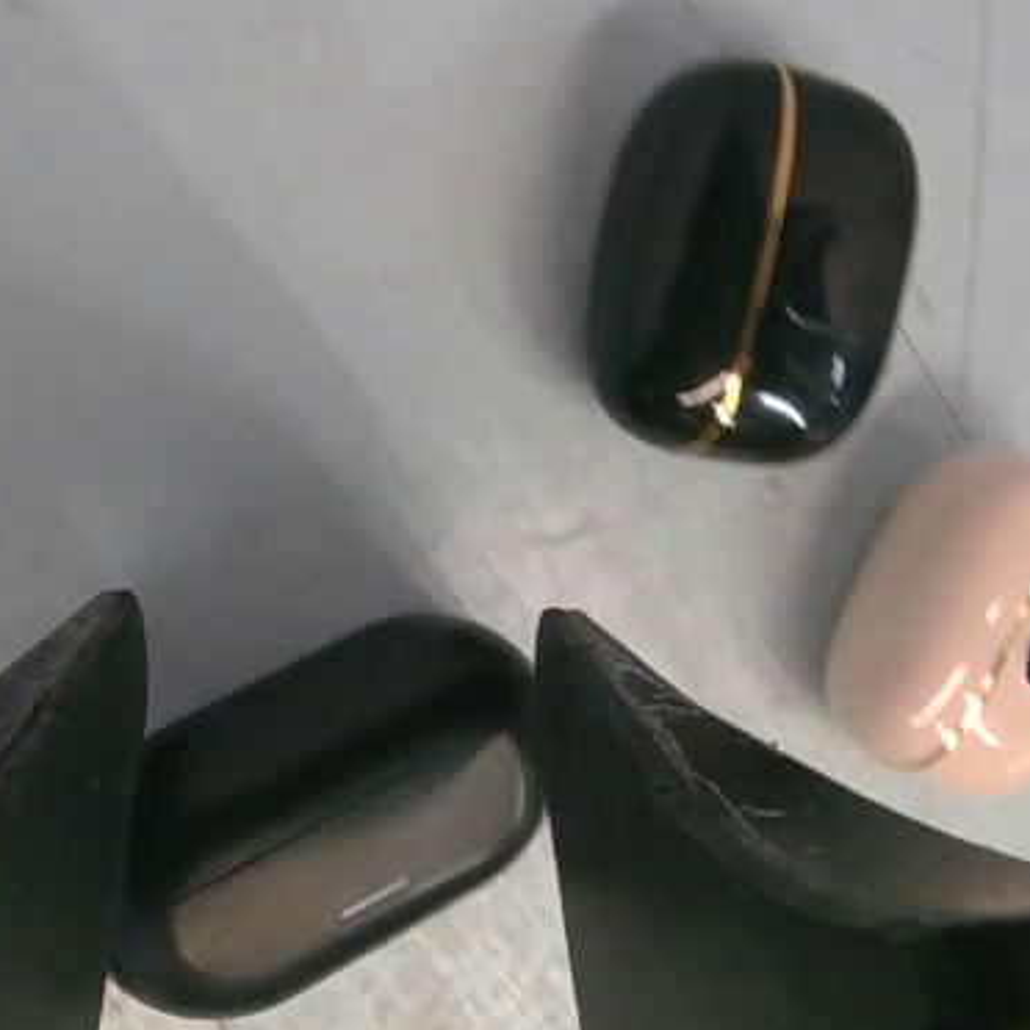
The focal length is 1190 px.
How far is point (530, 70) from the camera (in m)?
0.161
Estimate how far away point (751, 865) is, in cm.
7.1
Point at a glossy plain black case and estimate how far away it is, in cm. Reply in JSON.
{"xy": [339, 804], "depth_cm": 14.3}
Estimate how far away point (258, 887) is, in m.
0.141
